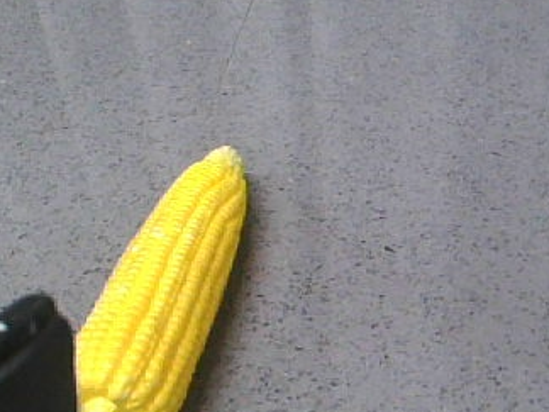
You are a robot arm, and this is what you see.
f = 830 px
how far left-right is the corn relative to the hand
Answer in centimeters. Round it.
8 to the left

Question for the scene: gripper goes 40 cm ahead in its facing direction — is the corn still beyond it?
nope

